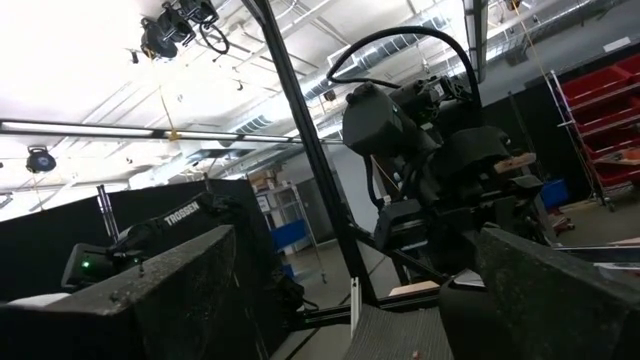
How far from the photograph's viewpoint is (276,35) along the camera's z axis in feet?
2.616

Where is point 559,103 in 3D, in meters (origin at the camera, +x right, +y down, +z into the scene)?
(2.352, -0.783, 3.134)

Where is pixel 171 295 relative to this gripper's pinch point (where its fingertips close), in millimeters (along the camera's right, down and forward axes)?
(-43, 6, -39)

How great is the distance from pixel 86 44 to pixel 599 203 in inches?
184.13

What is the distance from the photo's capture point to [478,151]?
279 mm

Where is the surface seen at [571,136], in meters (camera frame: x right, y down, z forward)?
(2.432, -0.451, 3.084)

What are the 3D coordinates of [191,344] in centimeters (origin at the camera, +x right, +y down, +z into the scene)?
(-3.2, 4.0, 7.9)

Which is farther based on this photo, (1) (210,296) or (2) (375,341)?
(2) (375,341)

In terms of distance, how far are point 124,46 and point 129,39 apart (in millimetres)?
84

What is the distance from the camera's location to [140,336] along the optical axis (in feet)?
0.199

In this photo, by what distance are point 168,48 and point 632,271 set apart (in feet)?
9.804

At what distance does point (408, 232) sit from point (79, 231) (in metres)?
2.247

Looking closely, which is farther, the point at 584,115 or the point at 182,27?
the point at 584,115

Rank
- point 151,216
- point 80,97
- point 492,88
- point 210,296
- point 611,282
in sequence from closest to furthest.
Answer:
point 611,282 → point 210,296 → point 151,216 → point 80,97 → point 492,88

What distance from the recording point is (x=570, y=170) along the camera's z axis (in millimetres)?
3117

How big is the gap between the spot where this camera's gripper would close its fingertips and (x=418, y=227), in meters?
0.195

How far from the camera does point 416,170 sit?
1.065 feet

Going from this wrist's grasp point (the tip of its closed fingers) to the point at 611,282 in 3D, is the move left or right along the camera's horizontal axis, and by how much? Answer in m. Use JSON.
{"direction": "right", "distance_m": 0.048}

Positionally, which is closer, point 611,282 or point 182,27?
point 611,282

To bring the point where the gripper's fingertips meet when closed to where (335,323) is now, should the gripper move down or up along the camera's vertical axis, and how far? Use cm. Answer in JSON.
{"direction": "down", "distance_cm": 32.9}

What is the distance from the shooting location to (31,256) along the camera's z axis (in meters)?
1.704

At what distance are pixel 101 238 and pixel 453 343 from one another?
2258mm

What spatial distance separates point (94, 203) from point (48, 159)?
260.5 centimetres

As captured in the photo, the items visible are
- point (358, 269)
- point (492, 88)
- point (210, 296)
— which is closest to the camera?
point (210, 296)

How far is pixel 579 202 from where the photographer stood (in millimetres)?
3105

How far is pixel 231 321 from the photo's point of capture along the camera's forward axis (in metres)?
2.546

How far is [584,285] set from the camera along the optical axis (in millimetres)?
65
